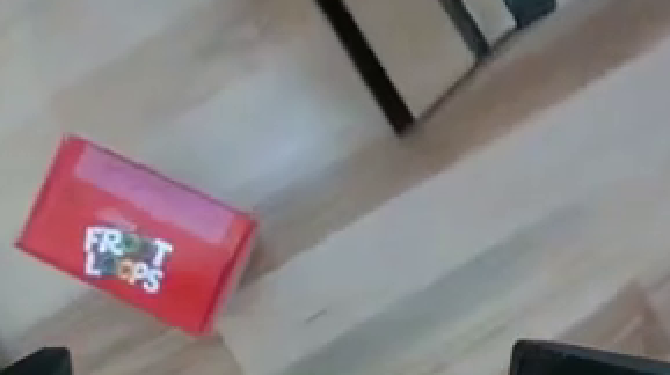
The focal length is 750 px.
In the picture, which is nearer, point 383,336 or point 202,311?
point 202,311

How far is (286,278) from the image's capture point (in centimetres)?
36.1

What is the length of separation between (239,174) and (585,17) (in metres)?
0.181

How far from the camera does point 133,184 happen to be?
0.238 metres

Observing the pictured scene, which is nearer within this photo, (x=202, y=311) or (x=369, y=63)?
(x=202, y=311)

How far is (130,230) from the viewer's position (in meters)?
0.236

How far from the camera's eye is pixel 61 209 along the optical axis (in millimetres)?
234

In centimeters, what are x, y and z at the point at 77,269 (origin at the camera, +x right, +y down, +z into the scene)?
(-8.3, 2.7, 23.3)

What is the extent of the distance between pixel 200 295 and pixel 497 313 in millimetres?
179

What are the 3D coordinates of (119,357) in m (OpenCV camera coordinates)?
(-0.105, 0.083, 0.349)

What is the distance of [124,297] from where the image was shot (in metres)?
0.234

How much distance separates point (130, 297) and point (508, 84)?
8.75 inches

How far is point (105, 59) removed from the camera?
36.0 centimetres

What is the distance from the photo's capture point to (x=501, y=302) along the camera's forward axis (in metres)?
0.370

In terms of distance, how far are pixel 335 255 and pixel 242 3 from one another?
0.427ft

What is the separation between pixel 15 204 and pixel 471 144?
22.3 cm

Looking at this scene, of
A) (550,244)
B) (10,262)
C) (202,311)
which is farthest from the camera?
(550,244)

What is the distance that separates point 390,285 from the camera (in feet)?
1.199

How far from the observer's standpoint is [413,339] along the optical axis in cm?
36.4

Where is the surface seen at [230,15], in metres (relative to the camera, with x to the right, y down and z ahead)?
(-0.052, -0.083, 0.368)

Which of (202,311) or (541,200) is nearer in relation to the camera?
(202,311)

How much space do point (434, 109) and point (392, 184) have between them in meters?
0.040

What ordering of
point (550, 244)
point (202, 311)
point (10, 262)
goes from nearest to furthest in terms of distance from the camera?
point (202, 311) → point (10, 262) → point (550, 244)
